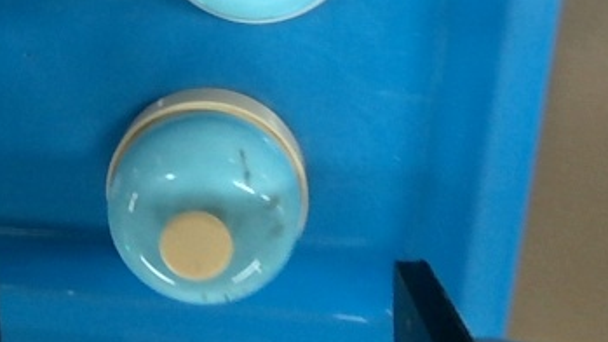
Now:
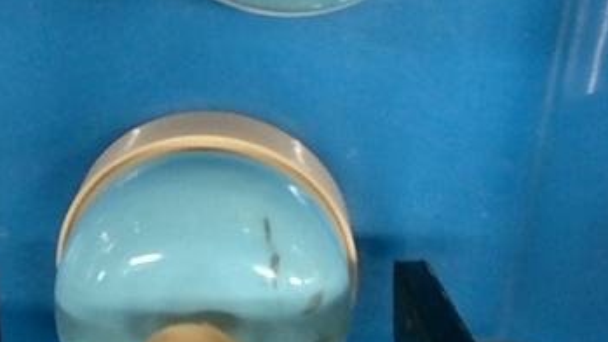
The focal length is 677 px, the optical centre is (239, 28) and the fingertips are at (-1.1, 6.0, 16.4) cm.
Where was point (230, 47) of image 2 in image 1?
[221, 44]
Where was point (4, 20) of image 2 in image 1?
[71, 27]
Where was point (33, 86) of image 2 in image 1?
[91, 72]
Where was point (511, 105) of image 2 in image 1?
[409, 81]
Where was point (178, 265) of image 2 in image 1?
[186, 180]
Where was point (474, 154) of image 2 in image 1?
[387, 115]
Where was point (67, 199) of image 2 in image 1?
[113, 146]
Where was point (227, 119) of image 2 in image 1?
[219, 92]
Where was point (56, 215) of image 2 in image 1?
[106, 157]
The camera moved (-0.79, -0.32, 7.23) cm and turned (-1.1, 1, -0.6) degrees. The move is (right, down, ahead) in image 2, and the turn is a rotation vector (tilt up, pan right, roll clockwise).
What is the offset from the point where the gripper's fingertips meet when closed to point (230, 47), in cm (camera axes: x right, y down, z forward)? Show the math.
In image 1: (221, 44)
Lens distortion: small
Corrected for the turn = (221, 44) rotated by (1.1, -1, 0.6) degrees = (209, 31)
Parallax in x = 209 − 230 = -21 px
Pixels from centre = 209 − 239 = -30 px
Depth = (focal length × move right − pixels from centre × move ahead) / parallax = (677 × (-0.79) − (-30) × 7.23) / (-21) = (-534.83 − (-216.9)) / (-21) = -317.93 / (-21) = 15.1 cm
Right of the camera = (x − centre x) × depth / focal length = (230 − 239) × 15.1 / 677 = -0.2 cm
Down from the camera = (y − centre y) × depth / focal length = (47 − 28) × 15.1 / 677 = 0.4 cm
From the fingertips = (right, down, depth) − fingertips = (-0.2, 0.4, 15.1) − (-1.1, 6.0, 16.4) = (0.9, -5.6, -1.3) cm
Between the fingers? no
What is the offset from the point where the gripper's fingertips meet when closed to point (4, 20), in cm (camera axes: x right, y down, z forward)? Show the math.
In image 1: (71, 27)
Lens distortion: small
Corrected for the turn = (71, 27) rotated by (1.1, -1, 0.6) degrees = (58, 12)
Parallax in x = 58 − 4 = 54 px
Pixels from centre = 58 − 239 = -181 px
Depth = (focal length × move right − pixels from centre × move ahead) / parallax = (677 × (-0.79) − (-181) × 7.23) / 54 = (-534.83 − (-1308.63)) / 54 = 773.8 / 54 = 14.3 cm
Right of the camera = (x − centre x) × depth / focal length = (4 − 239) × 14.3 / 677 = -5.0 cm
Down from the camera = (y − centre y) × depth / focal length = (20 − 28) × 14.3 / 677 = -0.2 cm
From the fingertips = (right, down, depth) − fingertips = (-5.0, -0.2, 14.3) − (-1.1, 6.0, 16.4) = (-3.9, -6.2, -2.1) cm
Between the fingers? no
